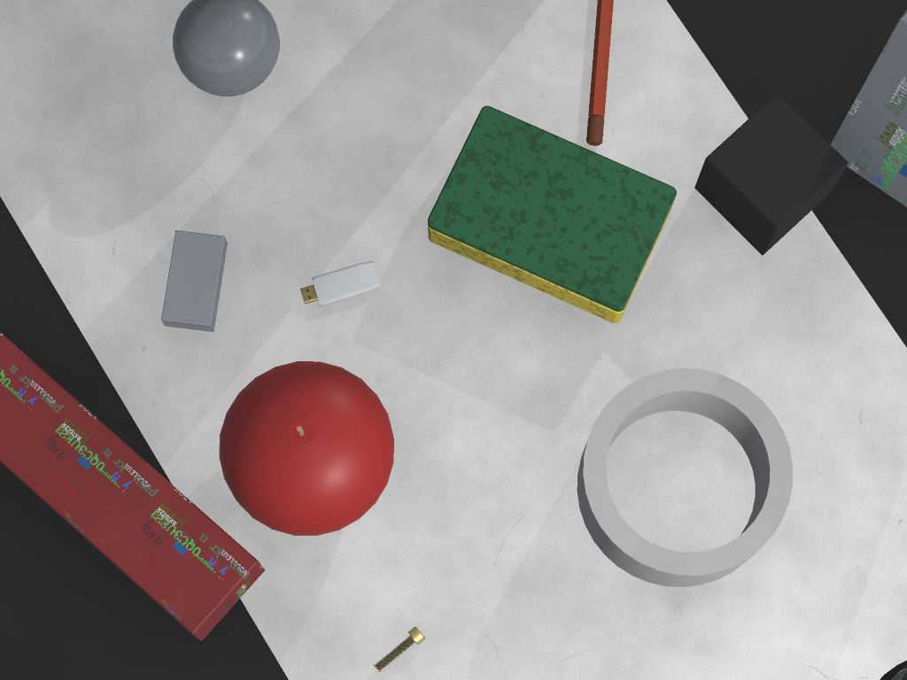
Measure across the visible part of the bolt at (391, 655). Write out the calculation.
Actual span: about 2.7 cm
Opposite edges: (375, 668), (420, 632)
Span in the image = sqrt((420 - 375)^2 + (668 - 632)^2) = 58 px
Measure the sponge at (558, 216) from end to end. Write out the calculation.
Actual span: about 10.5 cm
Opposite edges: (452, 169), (648, 257)
Span in the image = sqrt((648 - 452)^2 + (257 - 169)^2) = 215 px
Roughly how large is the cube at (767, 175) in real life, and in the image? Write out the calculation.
Actual span: about 6.4 cm
Opposite edges: (725, 218), (814, 129)
Span in the image = sqrt((814 - 725)^2 + (218 - 129)^2) = 126 px
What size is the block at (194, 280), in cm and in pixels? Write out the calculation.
Actual span: about 4.8 cm
Opposite edges: (187, 327), (201, 234)
Span in the image = sqrt((201 - 187)^2 + (327 - 234)^2) = 94 px
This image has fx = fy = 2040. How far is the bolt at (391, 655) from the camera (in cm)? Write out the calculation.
Distance = focal length * actual span / span in the image = 2040 * 2.7 / 58 = 95.0 cm
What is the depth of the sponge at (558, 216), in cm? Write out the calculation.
Distance = focal length * actual span / span in the image = 2040 * 10.5 / 215 = 99.6 cm
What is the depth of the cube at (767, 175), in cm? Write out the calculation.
Distance = focal length * actual span / span in the image = 2040 * 6.4 / 126 = 103.6 cm
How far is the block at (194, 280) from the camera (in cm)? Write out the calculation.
Distance = focal length * actual span / span in the image = 2040 * 4.8 / 94 = 104.2 cm
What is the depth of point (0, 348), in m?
0.971
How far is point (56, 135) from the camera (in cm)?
103.4
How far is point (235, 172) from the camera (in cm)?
102.9
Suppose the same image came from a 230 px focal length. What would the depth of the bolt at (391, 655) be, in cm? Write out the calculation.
Distance = focal length * actual span / span in the image = 230 * 2.7 / 58 = 10.7 cm
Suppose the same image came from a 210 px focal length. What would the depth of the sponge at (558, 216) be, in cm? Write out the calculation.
Distance = focal length * actual span / span in the image = 210 * 10.5 / 215 = 10.3 cm
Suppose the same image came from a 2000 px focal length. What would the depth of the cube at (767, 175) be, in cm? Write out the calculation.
Distance = focal length * actual span / span in the image = 2000 * 6.4 / 126 = 101.6 cm
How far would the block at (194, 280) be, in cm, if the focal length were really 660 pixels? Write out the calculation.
Distance = focal length * actual span / span in the image = 660 * 4.8 / 94 = 33.7 cm
